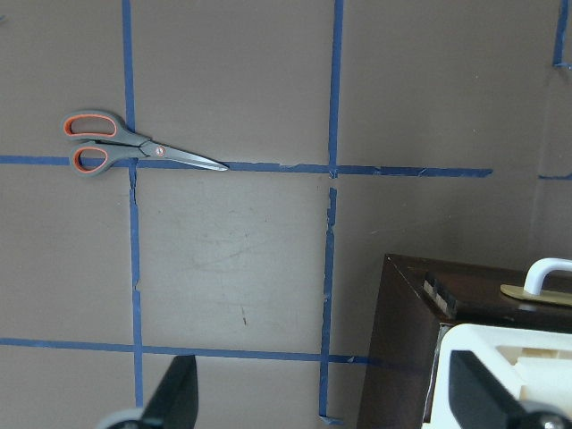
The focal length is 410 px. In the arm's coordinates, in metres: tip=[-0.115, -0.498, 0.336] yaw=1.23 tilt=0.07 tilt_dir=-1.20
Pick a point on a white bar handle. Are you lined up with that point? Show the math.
White bar handle: pixel (545, 265)
Spot straight below the gripper: (313, 221)
Offset right in the picture ≈ 0.185 m
Offset up in the picture ≈ -0.010 m
Picture right, in the arm's axes = (cos(yaw), sin(yaw)) = (cos(1.23), sin(1.23)) = (0.334, 0.942)
Picture up, in the arm's axes = (-sin(yaw), cos(yaw)) = (-0.942, 0.334)
Move = offset right × picture right + offset up × picture up = 0.185 × (0.334, 0.942) + (-0.010) × (-0.942, 0.334) = (0.071, 0.171) m
New position = tip + move = (-0.115, -0.498) + (0.071, 0.171) = (-0.044, -0.327) m
Length of the move = √(0.071² + 0.171²) = 0.185 m
Lined up (within 0.02 m)? 0.185 ≥ 0.02, so no
